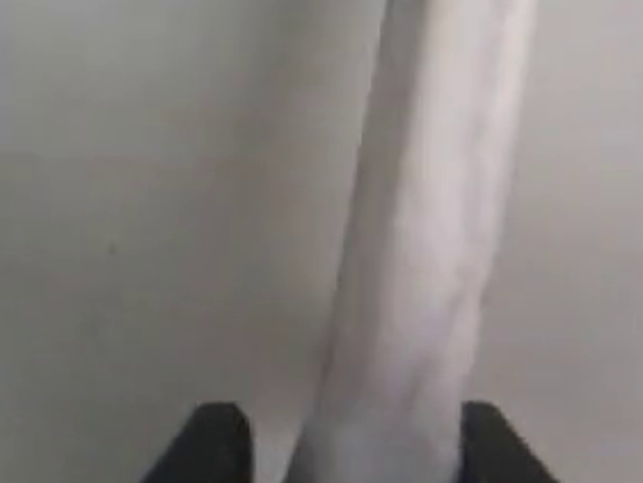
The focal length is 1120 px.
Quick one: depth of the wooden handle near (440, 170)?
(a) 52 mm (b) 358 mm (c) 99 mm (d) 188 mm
(c) 99 mm
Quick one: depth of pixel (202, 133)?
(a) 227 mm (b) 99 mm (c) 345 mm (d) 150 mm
(d) 150 mm
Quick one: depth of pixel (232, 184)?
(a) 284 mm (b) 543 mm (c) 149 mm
(c) 149 mm
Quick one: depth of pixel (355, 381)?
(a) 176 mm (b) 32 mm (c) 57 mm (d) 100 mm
(d) 100 mm
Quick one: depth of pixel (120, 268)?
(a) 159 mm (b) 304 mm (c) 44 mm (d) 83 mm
(a) 159 mm
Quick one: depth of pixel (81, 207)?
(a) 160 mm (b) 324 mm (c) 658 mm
(a) 160 mm
